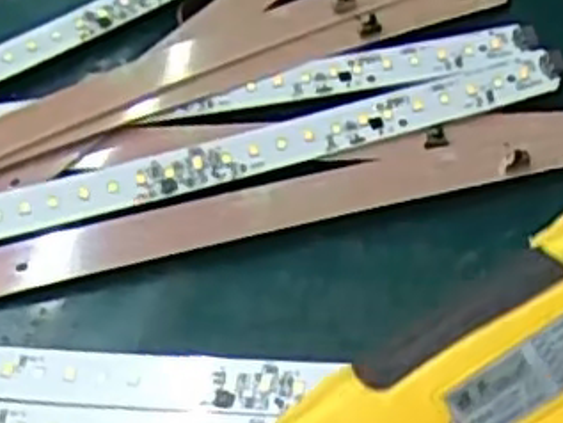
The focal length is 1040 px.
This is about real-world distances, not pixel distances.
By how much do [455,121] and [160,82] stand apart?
108 millimetres

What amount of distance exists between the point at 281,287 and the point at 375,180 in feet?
0.16

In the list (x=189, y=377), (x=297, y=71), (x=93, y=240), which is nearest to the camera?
(x=189, y=377)

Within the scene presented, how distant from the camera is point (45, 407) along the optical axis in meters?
0.31

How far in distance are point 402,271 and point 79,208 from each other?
0.366 feet

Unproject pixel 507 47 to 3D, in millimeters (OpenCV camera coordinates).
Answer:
(82, -60, 381)

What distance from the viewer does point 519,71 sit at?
374mm

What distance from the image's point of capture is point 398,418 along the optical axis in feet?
0.63

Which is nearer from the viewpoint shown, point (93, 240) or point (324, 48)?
point (93, 240)

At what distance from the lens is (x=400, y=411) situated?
191mm

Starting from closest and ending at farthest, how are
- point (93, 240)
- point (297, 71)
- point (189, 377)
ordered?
point (189, 377)
point (93, 240)
point (297, 71)

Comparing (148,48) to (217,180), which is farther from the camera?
(148,48)

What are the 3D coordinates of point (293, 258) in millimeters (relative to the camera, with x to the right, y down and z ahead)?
(4, 16, 344)

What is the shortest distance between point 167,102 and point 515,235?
132 mm

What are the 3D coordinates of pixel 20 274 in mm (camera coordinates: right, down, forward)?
(-85, 21, 340)

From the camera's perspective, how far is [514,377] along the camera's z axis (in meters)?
0.19

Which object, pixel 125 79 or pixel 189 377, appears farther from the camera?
pixel 125 79

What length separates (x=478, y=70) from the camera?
0.38 meters

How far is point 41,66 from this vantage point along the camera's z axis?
0.40 m

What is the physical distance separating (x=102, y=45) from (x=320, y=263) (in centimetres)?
13.2

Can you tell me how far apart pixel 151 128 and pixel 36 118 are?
4.1 centimetres

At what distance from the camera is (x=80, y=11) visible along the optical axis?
412 millimetres

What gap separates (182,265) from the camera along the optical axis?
343 mm
